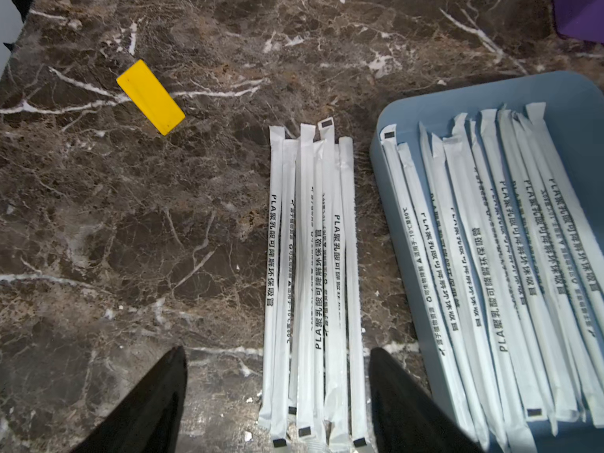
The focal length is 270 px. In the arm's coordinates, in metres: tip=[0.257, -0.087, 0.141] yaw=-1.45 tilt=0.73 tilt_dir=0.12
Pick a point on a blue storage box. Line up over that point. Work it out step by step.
Blue storage box: at (570, 105)
Going straight down, the gripper lands at: (271, 317)
Offset right in the image ~ 0.258 m
Offset up in the image ~ 0.161 m
Image right, in the arm's axes = (cos(yaw), sin(yaw)) = (cos(-1.45), sin(-1.45)) = (0.121, -0.993)
Image up, in the arm's axes = (-sin(yaw), cos(yaw)) = (0.993, 0.121)
Move = offset right * image right + offset up * image up = 0.258 * (0.121, -0.993) + 0.161 * (0.993, 0.121) = (0.191, -0.237) m
New position = tip + move = (0.257, -0.087) + (0.191, -0.237) = (0.448, -0.324) m
Length of the move = sqrt(0.191**2 + (-0.237)**2) = 0.304 m
Lined up before moving (within 0.02 m)? 0.304 >= 0.02, so no
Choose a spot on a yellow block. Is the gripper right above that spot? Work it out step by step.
Yellow block: at (139, 84)
Going straight down, the gripper lands at: (271, 317)
Offset right in the image ~ -0.116 m
Offset up in the image ~ 0.188 m
Image right, in the arm's axes = (cos(yaw), sin(yaw)) = (cos(-1.45), sin(-1.45)) = (0.121, -0.993)
Image up, in the arm's axes = (-sin(yaw), cos(yaw)) = (0.993, 0.121)
Move = offset right * image right + offset up * image up = -0.116 * (0.121, -0.993) + 0.188 * (0.993, 0.121) = (0.173, 0.138) m
New position = tip + move = (0.257, -0.087) + (0.173, 0.138) = (0.430, 0.051) m
Length of the move = sqrt(0.173**2 + 0.138**2) = 0.221 m
Lined up (within 0.02 m)? 0.221 >= 0.02, so no
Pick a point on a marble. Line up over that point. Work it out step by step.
Marble: at (94, 260)
Going straight down, the gripper lands at: (271, 317)
Offset right in the image ~ -0.157 m
Offset up in the image ~ 0.045 m
Image right, in the arm's axes = (cos(yaw), sin(yaw)) = (cos(-1.45), sin(-1.45)) = (0.121, -0.993)
Image up, in the arm's axes = (-sin(yaw), cos(yaw)) = (0.993, 0.121)
Move = offset right * image right + offset up * image up = -0.157 * (0.121, -0.993) + 0.045 * (0.993, 0.121) = (0.026, 0.161) m
New position = tip + move = (0.257, -0.087) + (0.026, 0.161) = (0.283, 0.074) m
Length of the move = sqrt(0.026**2 + 0.161**2) = 0.163 m
Lined up before moving (within 0.02 m)? 0.163 >= 0.02, so no
